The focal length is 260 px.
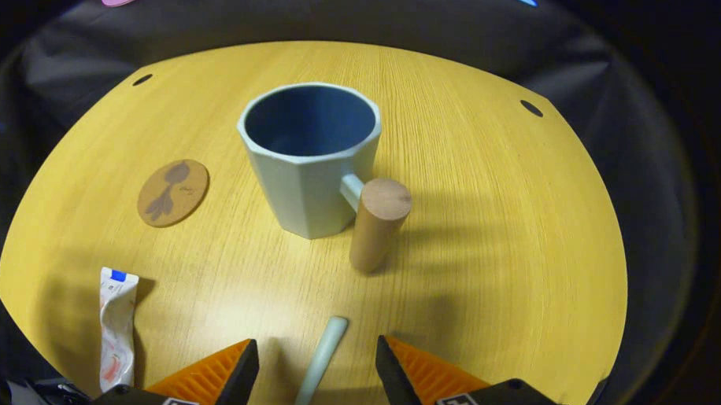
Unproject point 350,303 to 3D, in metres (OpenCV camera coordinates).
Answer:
(-0.005, 0.080, 0.165)

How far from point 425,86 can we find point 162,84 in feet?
1.563

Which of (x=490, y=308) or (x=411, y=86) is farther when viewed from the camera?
(x=411, y=86)

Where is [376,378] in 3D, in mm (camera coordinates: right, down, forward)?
(18, 135, 135)

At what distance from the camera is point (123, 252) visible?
15.5 cm

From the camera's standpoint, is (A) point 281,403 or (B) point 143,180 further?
(B) point 143,180

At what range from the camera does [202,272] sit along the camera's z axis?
0.161 meters

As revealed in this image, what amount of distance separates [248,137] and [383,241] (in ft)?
0.290

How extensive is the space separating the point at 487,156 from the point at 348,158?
23.1 centimetres

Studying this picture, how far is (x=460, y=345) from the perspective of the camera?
15.5cm

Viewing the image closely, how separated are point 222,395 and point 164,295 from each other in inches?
5.24

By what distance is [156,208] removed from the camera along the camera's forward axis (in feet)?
0.603

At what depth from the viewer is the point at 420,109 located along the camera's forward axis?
30.8cm

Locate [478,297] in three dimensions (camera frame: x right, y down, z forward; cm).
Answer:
(10.1, 8.2, 17.9)

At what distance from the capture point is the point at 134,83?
1.151ft

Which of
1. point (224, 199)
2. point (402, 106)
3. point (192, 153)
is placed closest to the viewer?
point (224, 199)

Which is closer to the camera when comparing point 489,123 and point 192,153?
point 192,153

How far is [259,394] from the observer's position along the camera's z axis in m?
0.115

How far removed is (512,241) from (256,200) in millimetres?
242

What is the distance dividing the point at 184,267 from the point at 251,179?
0.108 metres

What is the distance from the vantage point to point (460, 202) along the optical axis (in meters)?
0.228

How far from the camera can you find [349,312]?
16.1 centimetres

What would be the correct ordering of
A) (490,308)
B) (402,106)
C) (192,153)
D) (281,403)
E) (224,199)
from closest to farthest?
(281,403), (490,308), (224,199), (192,153), (402,106)
